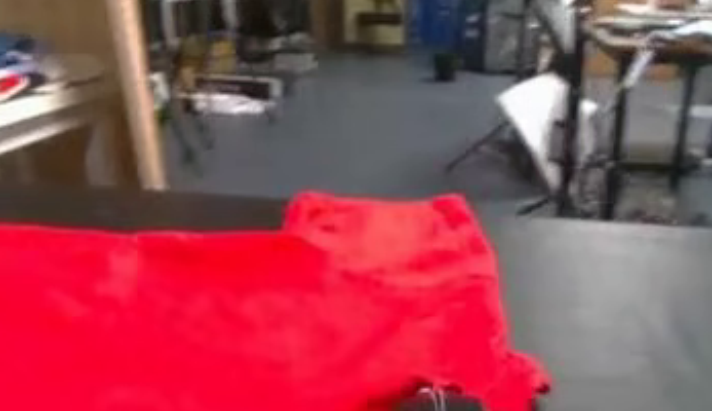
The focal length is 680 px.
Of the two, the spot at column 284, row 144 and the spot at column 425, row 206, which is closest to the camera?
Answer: The spot at column 425, row 206
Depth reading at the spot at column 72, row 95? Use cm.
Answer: ~113.7 cm
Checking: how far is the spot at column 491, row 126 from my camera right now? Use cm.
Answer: ~425.0 cm
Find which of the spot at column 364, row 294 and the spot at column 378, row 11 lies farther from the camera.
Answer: The spot at column 378, row 11
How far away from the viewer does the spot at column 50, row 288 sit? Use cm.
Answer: ~41.7 cm
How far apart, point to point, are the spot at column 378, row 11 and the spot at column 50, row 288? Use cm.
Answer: ~672.6 cm
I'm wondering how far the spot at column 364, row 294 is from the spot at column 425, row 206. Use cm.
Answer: ~14.3 cm
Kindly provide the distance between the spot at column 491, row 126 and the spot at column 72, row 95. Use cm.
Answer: ~339.4 cm
